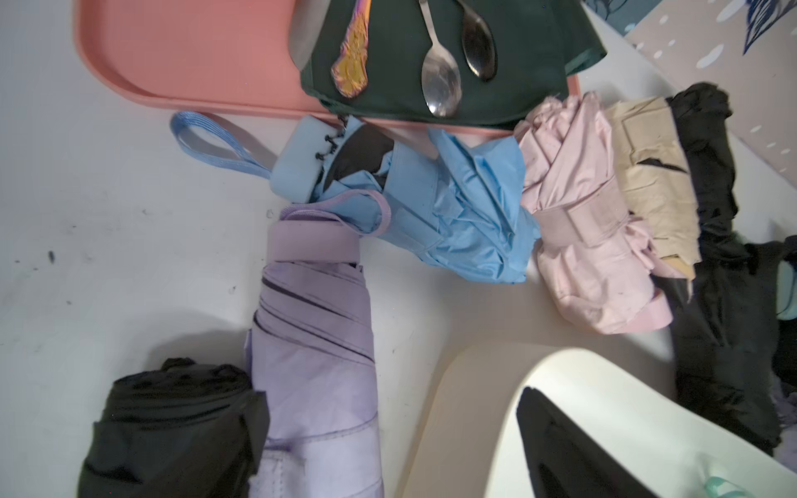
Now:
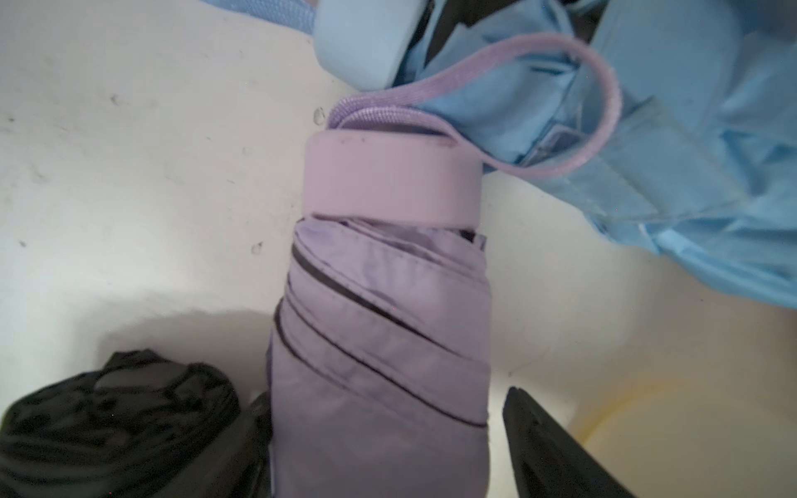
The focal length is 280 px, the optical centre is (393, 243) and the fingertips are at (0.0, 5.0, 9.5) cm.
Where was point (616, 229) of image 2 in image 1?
[423, 257]
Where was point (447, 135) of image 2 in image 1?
[338, 221]
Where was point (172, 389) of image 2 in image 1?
[216, 372]
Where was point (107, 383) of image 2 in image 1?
[176, 370]
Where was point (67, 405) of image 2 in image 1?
[160, 377]
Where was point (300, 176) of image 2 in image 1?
[260, 246]
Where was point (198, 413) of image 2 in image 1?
[236, 382]
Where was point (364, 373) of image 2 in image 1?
[306, 335]
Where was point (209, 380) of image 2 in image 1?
[236, 370]
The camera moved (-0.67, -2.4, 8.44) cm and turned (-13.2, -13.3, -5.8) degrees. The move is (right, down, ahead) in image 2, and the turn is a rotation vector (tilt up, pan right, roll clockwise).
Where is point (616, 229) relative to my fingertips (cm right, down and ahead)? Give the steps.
Match in image 1: (423, 257)
Lens distortion: small
With the camera's turn undone = (423, 257) rotated by (13.2, 13.3, 5.8) degrees = (495, 197)
Parallax in x = 495 - 616 = -121 px
Pixels from centre = 495 - 393 = 102 px
Depth = (focal length * move right - pixels from centre * move ahead) / parallax = (280 * (-0.67) - 102 * 8.44) / (-121) = (-187.6 - 860.88) / (-121) = -1048.48 / (-121) = 8.7 cm
Right of the camera = (x - centre x) * depth / focal length = (616 - 393) * 8.7 / 280 = 6.9 cm
Down from the camera = (y - centre y) * depth / focal length = (229 - 243) * 8.7 / 280 = -0.4 cm
Offset = (right, down, depth) - fingertips = (6.9, -0.4, 8.7) - (0.0, 5.0, 9.5) = (6.9, -5.4, -0.8) cm
Is that point where the fingertips would close? no
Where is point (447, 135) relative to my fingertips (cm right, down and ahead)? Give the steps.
Match in image 1: (338, 221)
Lens distortion: small
With the camera's turn undone = (338, 221) rotated by (13.2, 13.3, 5.8) degrees = (409, 152)
Parallax in x = 409 - 447 = -38 px
Pixels from centre = 409 - 393 = 16 px
Depth = (focal length * move right - pixels from centre * move ahead) / parallax = (280 * (-0.67) - 16 * 8.44) / (-38) = (-187.6 - 135.04) / (-38) = -322.64 / (-38) = 8.5 cm
Right of the camera: about 1.6 cm
Down from the camera: about -3.1 cm
Offset = (right, down, depth) - fingertips = (1.6, -3.1, 8.5) - (0.0, 5.0, 9.5) = (1.6, -8.1, -1.0) cm
Is that point where the fingertips would close? no
